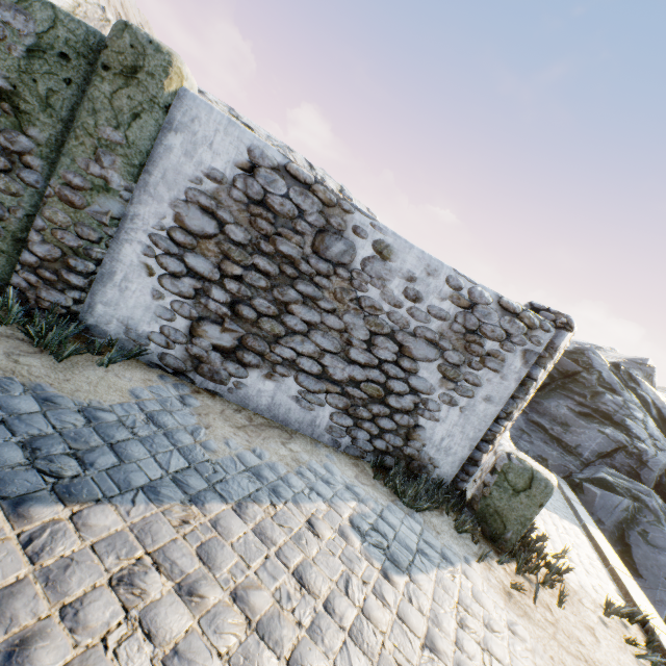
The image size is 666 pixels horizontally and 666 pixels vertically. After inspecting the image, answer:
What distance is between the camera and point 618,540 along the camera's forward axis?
30.0 feet

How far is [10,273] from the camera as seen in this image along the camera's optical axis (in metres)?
3.74

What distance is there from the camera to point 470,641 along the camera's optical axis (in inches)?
111

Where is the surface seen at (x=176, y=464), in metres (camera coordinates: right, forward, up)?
(-1.36, 2.90, -1.15)

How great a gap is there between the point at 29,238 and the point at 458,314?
5068 millimetres

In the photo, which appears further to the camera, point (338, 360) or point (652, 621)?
point (652, 621)

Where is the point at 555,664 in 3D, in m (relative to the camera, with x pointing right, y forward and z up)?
(2.07, 3.11, -3.09)

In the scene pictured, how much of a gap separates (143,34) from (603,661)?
7954 millimetres

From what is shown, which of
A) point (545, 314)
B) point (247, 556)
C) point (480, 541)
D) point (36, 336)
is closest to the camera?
point (247, 556)

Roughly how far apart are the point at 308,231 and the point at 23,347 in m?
3.13

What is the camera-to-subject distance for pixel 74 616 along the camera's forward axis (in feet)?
5.43

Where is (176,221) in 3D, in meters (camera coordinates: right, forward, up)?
(-1.79, 3.80, 1.28)

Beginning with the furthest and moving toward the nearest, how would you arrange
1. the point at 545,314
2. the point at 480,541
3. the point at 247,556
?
1. the point at 545,314
2. the point at 480,541
3. the point at 247,556

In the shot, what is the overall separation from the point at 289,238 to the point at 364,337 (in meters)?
1.56

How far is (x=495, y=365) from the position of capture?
468 cm

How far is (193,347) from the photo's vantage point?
4.15 metres

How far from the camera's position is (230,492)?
293 cm

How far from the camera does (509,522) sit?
14.8ft

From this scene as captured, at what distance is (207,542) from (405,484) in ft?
9.42

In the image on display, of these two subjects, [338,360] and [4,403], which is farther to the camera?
[338,360]

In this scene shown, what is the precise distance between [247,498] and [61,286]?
3.08 meters

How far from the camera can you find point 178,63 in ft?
11.1
